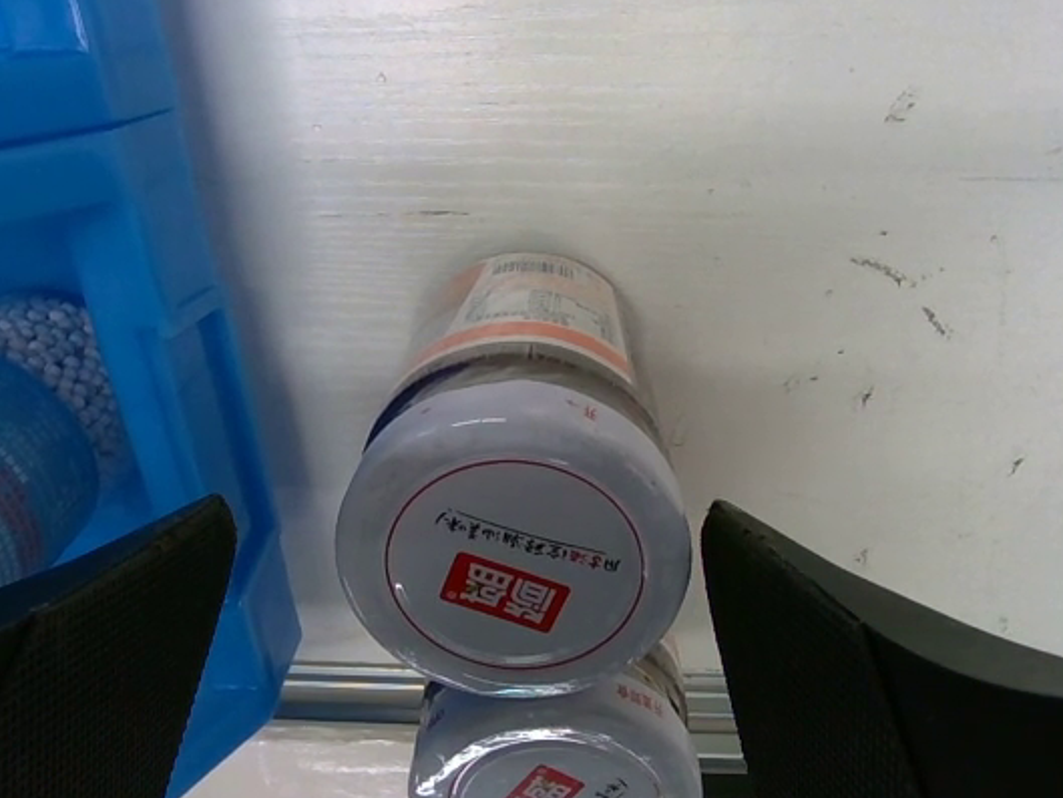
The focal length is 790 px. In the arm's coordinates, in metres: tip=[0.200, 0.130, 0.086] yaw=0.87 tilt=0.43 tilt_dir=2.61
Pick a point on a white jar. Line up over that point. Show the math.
White jar: pixel (513, 537)
Spot straight below the gripper: (465, 517)
Error right in the picture ≈ 0.010 m
Error up in the picture ≈ 0.008 m, after correcting for the viewing angle (in raw pixels, the point is below the landing spot)
Picture right, in the arm's axes = (cos(yaw), sin(yaw)) = (cos(0.87), sin(0.87)) = (0.645, 0.764)
Picture up, in the arm's axes = (-sin(yaw), cos(yaw)) = (-0.764, 0.645)
Move = error right × picture right + error up × picture up = 0.010 × (0.645, 0.764) + 0.008 × (-0.764, 0.645) = (0.000, 0.013) m
Goal = tip + move = (0.200, 0.130) + (0.000, 0.013) = (0.200, 0.143) m
Distance to move = √(0.000² + 0.013²) = 0.013 m
Lined up before the move (within 0.02 m)? 0.013 < 0.02, so yes
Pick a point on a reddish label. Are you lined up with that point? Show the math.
Reddish label: pixel (487, 587)
Spot straight below the gripper: (465, 517)
Error right in the picture ≈ 0.006 m
Error up in the picture ≈ -0.003 m
Picture right, in the arm's axes = (cos(yaw), sin(yaw)) = (cos(0.87), sin(0.87)) = (0.645, 0.764)
Picture up, in the arm's axes = (-sin(yaw), cos(yaw)) = (-0.764, 0.645)
Move = error right × picture right + error up × picture up = 0.006 × (0.645, 0.764) + (-0.003) × (-0.764, 0.645) = (0.006, 0.003) m
Goal = tip + move = (0.200, 0.130) + (0.006, 0.003) = (0.206, 0.133) m
Distance to move = √(0.006² + 0.003²) = 0.007 m
Lined up (within 0.02 m)? 0.007 < 0.02, so yes
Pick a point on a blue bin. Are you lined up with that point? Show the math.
Blue bin: pixel (89, 216)
Spot straight below the gripper: (465, 517)
Error right in the picture ≈ -0.074 m
Error up in the picture ≈ 0.052 m
Picture right, in the arm's axes = (cos(yaw), sin(yaw)) = (cos(0.87), sin(0.87)) = (0.645, 0.764)
Picture up, in the arm's axes = (-sin(yaw), cos(yaw)) = (-0.764, 0.645)
Move = error right × picture right + error up × picture up = -0.074 × (0.645, 0.764) + 0.052 × (-0.764, 0.645) = (-0.087, -0.023) m
Goal = tip + move = (0.200, 0.130) + (-0.087, -0.023) = (0.113, 0.107) m
Distance to move = √((-0.087)² + (-0.023)²) = 0.090 m
Lined up (within 0.02 m)? 0.090 ≥ 0.02, so no
